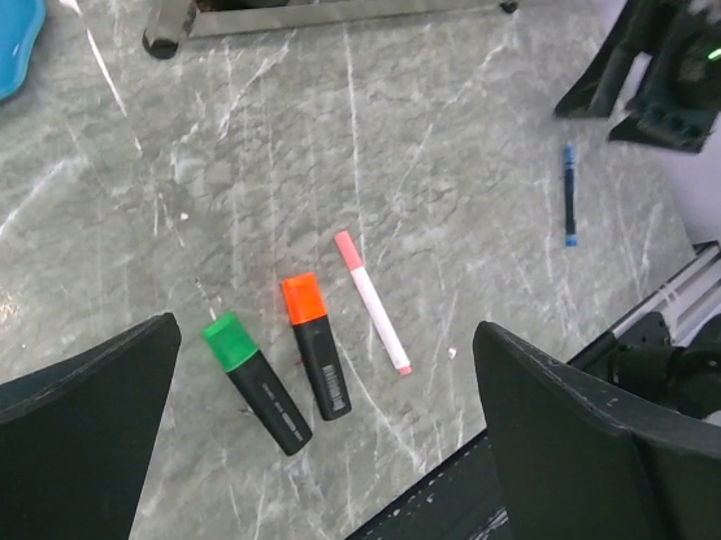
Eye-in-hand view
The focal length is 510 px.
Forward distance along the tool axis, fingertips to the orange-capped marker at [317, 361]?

9.8 centimetres

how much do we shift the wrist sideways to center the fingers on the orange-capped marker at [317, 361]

left by 1.6 centimetres

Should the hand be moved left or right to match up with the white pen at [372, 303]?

right

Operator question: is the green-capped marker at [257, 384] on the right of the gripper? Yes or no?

no

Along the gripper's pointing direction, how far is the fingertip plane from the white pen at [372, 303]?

15.1 centimetres

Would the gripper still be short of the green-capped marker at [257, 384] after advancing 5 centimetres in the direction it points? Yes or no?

yes

